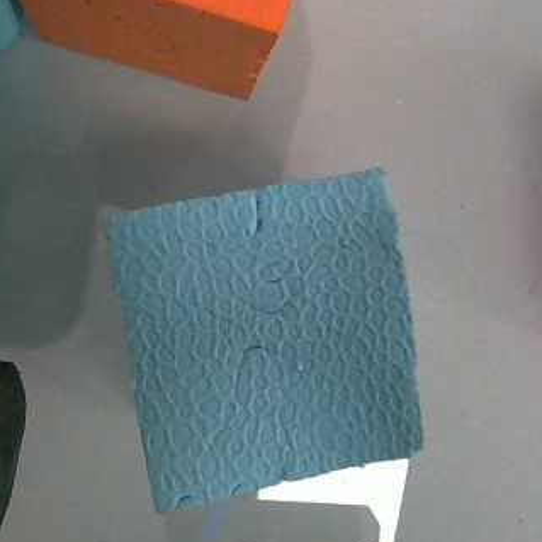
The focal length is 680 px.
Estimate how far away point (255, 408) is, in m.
0.129
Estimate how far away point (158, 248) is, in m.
0.128
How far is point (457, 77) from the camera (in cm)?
20.8
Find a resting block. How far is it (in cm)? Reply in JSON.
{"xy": [265, 299], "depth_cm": 13.0}
